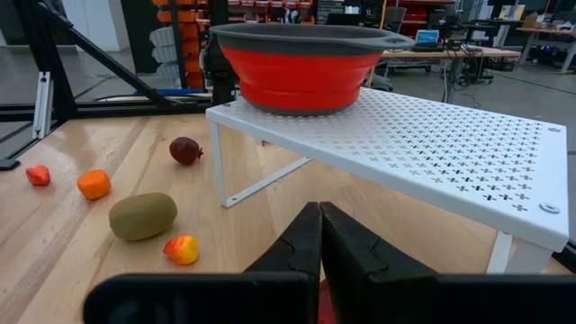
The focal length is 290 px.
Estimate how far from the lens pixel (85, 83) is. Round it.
359 cm
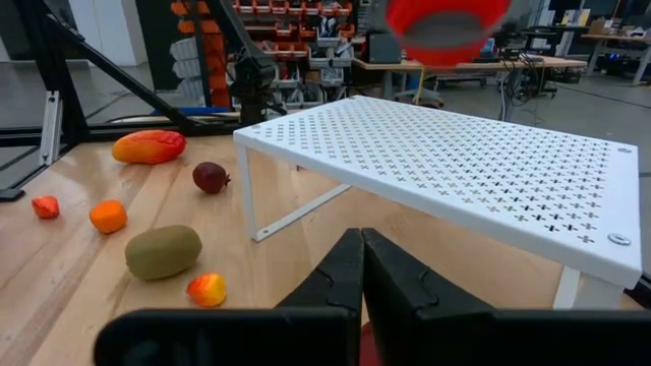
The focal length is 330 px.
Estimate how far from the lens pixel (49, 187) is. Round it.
51 cm
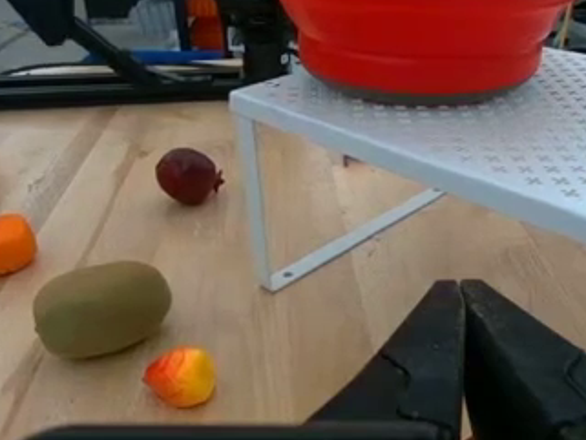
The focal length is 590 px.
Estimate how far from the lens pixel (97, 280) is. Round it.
36 cm
